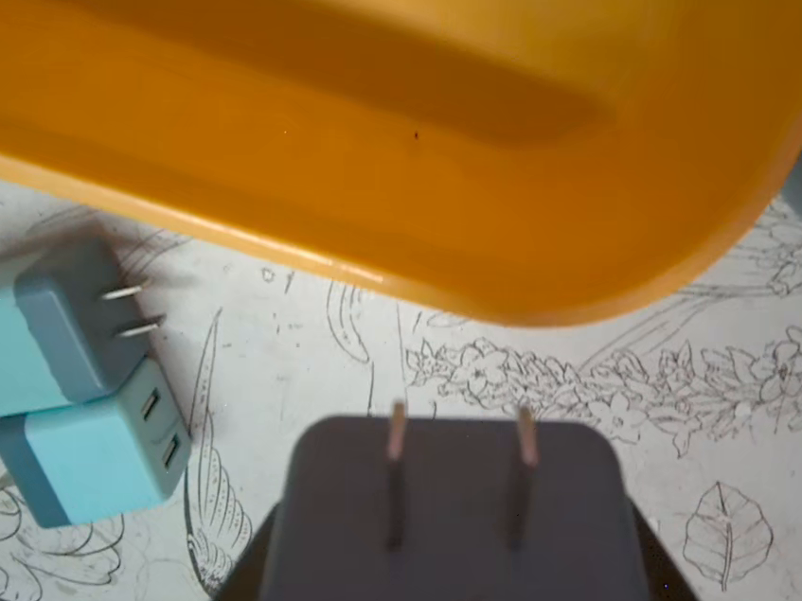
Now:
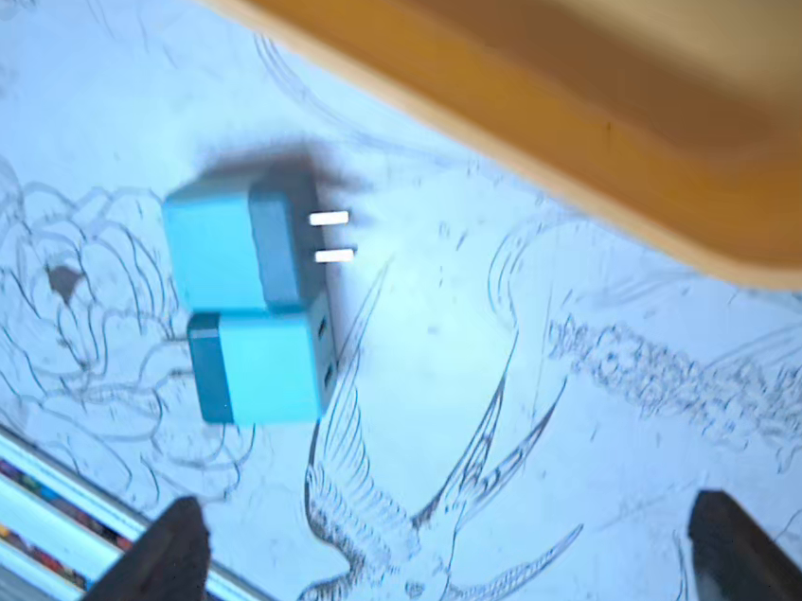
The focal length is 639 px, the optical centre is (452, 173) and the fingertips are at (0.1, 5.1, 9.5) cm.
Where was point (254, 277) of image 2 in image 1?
[46, 374]
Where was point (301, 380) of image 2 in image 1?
[132, 467]
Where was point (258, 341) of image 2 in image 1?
[73, 436]
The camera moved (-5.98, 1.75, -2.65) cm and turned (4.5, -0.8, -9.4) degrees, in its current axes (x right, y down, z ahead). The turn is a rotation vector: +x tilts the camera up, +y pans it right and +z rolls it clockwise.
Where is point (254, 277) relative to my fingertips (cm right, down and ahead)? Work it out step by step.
Match in image 1: (46, 374)
Lens distortion: small
With the camera's turn undone = (46, 374) rotated by (-4.5, 0.8, 9.4) degrees = (17, 358)
Shift in x = 17 - 254 = -237 px
Pixels from centre = 17 - 452 = -435 px
Depth = (focal length · move right - pixels from centre · move ahead) / shift = (639 · (-5.98) - (-435) · (-2.65)) / (-237) = (-3821.22 - 1152.75) / (-237) = -4973.97 / (-237) = 21.0 cm
Right of the camera ≈ -6.5 cm
Down from the camera ≈ 3.2 cm
Offset = (right, down, depth) - fingertips = (-6.5, 3.2, 21.0) - (0.1, 5.1, 9.5) = (-6.6, -1.9, 11.5) cm
Between the fingers? no
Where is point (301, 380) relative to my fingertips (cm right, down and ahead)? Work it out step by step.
Match in image 1: (132, 467)
Lens distortion: small
With the camera's turn undone = (132, 467) rotated by (-4.5, 0.8, 9.4) degrees = (82, 469)
Shift in x = 82 - 301 = -219 px
Pixels from centre = 82 - 452 = -370 px
Depth = (focal length · move right - pixels from centre · move ahead) / shift = (639 · (-5.98) - (-370) · (-2.65)) / (-219) = (-3821.22 - 980.5) / (-219) = -4801.72 / (-219) = 21.9 cm
Right of the camera ≈ -5.2 cm
Down from the camera ≈ 6.6 cm
Offset = (right, down, depth) - fingertips = (-5.2, 6.6, 21.9) - (0.1, 5.1, 9.5) = (-5.3, 1.5, 12.4) cm
Between the fingers? no
